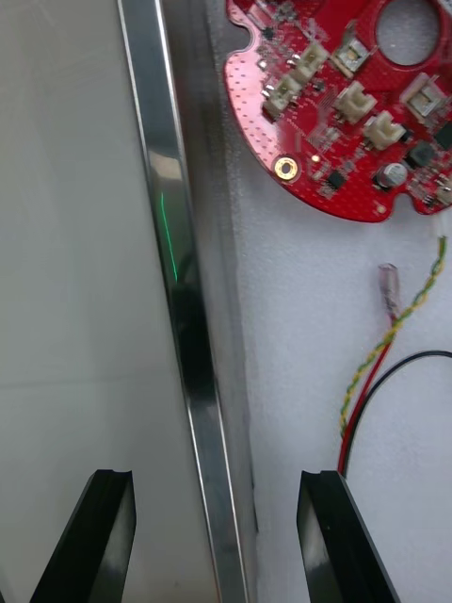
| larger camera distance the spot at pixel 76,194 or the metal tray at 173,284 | spot at pixel 76,194 |
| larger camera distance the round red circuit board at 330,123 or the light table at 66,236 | light table |
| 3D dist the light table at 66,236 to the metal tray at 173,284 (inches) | 2.2 |
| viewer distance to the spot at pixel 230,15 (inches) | 4.0 |
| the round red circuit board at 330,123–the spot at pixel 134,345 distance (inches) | 4.0 |
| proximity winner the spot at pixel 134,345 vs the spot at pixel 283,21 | spot at pixel 283,21 |
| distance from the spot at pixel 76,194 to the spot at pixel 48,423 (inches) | 3.8 |
